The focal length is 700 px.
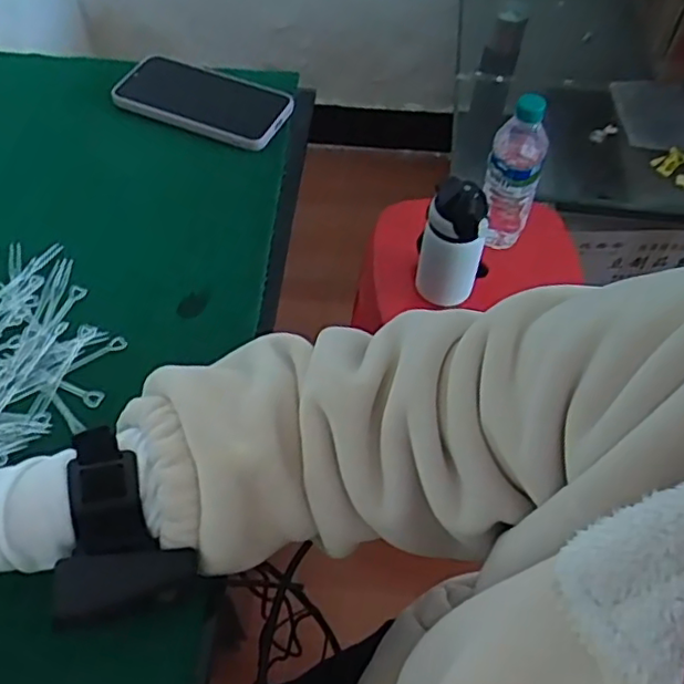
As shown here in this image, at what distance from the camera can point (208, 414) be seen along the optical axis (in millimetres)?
380

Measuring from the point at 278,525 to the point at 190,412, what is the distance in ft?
0.266

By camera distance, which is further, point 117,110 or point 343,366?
point 117,110

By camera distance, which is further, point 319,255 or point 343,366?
point 319,255

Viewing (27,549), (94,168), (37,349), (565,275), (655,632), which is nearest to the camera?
(655,632)

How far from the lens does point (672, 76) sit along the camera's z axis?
120.6cm

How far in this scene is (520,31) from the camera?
1.332 meters

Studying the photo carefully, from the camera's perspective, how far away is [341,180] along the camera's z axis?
156.2 centimetres

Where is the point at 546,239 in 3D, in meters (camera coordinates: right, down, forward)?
(0.382, -0.192, 1.315)

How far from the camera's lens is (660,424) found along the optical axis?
26.1 centimetres

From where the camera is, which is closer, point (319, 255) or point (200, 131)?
point (200, 131)

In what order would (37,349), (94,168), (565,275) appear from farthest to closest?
1. (565,275)
2. (94,168)
3. (37,349)

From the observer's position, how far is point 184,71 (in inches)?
25.75

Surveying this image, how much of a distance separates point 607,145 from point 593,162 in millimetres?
61

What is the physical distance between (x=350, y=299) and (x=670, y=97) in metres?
0.649

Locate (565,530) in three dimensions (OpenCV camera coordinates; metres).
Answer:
(0.091, 0.077, 0.286)

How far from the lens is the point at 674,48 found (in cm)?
115.5

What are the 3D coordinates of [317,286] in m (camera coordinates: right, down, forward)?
(-0.051, -0.115, 1.439)

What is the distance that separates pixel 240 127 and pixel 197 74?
80 millimetres

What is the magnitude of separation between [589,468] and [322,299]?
1137 mm

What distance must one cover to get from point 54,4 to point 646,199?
1152 millimetres

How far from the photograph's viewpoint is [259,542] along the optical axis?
395 mm

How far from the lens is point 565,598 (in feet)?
0.661
